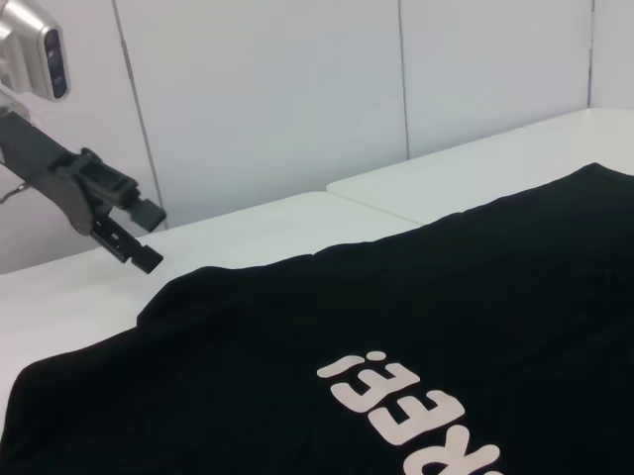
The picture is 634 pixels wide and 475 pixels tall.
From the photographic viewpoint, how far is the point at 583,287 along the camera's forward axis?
0.48m

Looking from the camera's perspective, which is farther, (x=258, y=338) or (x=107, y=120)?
(x=107, y=120)

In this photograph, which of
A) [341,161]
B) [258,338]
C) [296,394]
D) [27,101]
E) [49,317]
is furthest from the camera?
[341,161]

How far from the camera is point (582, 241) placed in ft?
1.84

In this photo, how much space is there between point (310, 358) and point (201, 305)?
0.14 meters

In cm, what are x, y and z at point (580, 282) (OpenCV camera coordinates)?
(20.7, 3.5, 48.8)

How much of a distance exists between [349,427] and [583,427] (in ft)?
0.42

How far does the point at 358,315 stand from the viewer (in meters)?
0.48

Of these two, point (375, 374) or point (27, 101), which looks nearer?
point (375, 374)

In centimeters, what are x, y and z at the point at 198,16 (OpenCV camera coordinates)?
(-15.7, -28.1, 76.1)

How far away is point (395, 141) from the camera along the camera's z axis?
37.11 inches

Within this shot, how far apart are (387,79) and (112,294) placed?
52.6cm

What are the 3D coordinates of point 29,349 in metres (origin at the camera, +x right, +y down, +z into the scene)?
(-0.244, 0.092, 0.504)

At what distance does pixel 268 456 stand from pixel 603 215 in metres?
0.45

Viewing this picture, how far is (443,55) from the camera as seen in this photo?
934 mm

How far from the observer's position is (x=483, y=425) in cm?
34.0

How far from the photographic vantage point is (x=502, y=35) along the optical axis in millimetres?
969

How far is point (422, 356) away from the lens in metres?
0.41

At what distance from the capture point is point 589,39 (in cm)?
104.9

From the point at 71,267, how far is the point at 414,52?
1.879ft

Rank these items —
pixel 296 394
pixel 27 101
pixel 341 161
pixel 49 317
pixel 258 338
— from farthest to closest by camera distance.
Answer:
pixel 341 161
pixel 27 101
pixel 49 317
pixel 258 338
pixel 296 394

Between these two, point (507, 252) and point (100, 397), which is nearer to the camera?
point (100, 397)

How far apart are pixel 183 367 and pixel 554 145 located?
2.272ft
